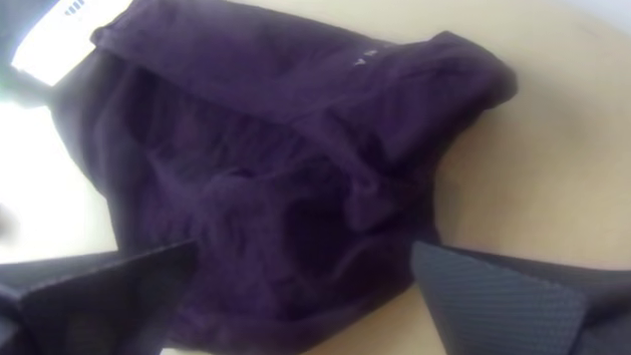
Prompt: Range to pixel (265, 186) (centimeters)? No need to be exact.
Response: 22 centimeters.

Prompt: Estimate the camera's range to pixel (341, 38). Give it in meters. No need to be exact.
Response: 0.33 meters.

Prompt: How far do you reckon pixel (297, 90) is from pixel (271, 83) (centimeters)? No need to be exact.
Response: 3 centimeters.

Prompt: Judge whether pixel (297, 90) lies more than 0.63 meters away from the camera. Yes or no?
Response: No.

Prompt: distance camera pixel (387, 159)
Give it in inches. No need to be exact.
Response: 8 inches.

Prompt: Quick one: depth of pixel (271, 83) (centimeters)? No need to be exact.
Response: 31 centimeters.

